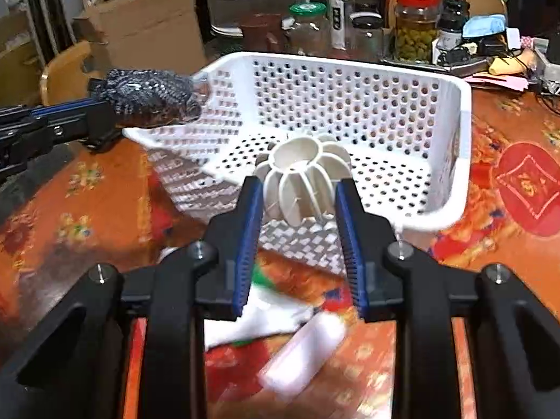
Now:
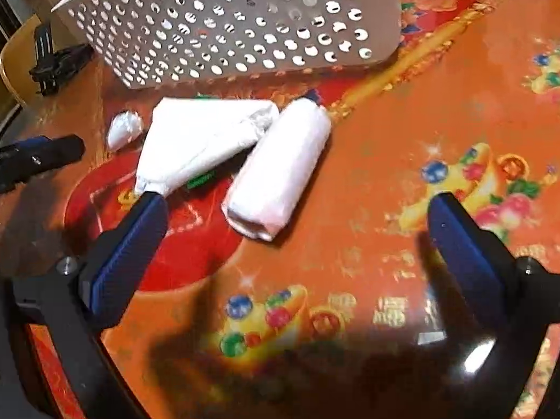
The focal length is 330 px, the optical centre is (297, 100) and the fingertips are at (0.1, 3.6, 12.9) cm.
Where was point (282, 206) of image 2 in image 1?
[301, 385]
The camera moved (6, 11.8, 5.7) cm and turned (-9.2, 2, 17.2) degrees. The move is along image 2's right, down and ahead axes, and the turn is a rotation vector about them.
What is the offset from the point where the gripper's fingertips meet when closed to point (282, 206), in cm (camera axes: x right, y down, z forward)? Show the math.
In image 1: (301, 385)
Lens distortion: too large to triangulate
Depth: about 14.3 cm
Right of the camera: about -0.7 cm
Down from the camera: about 4.8 cm
From the fingertips = (right, down, depth) - fingertips = (-0.7, 4.8, 14.3) - (0.1, 3.6, 12.9) = (-0.8, 1.2, 1.4) cm
Between the fingers? maybe
